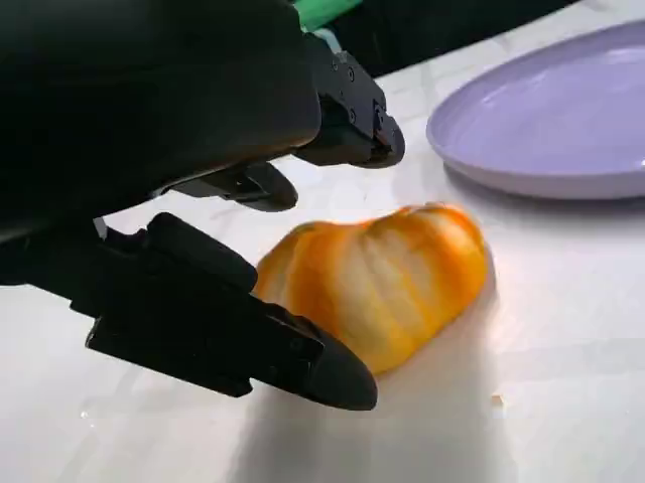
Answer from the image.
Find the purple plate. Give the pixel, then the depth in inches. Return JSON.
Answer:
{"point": [564, 121], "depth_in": 9.8}
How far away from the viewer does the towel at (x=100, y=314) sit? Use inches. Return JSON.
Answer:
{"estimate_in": null}
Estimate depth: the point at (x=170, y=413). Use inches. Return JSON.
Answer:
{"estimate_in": 7.4}
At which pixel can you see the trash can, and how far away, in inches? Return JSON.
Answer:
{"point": null, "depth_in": null}
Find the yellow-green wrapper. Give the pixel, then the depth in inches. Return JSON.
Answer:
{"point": null, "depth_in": null}
